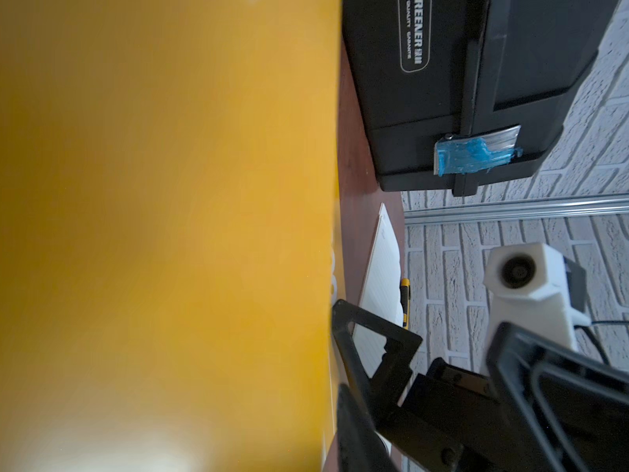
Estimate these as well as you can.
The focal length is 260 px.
Camera-to-surface at (491, 344) range? Round it. Write numbers in words. Answer: Four inches
Is it the case that the surface at (589, 135) lies farther from the camera than the surface at (603, 17)? True or false? Answer: True
How far back from the lens is the surface at (483, 65)? Round it. Write numbers in words. Answer: Eight inches
For my depth test, please say which of the surface at (397, 29) and the surface at (449, 391) is the farther object. Answer: The surface at (397, 29)
Find the real distance, not the image one, between the surface at (461, 233) and the surface at (449, 391). Round it. Write numbers in words. Answer: Twenty-eight inches
Could you estimate how far the surface at (461, 233) is from the camera? Round it. Write numbers in words. Answer: Thirty-one inches
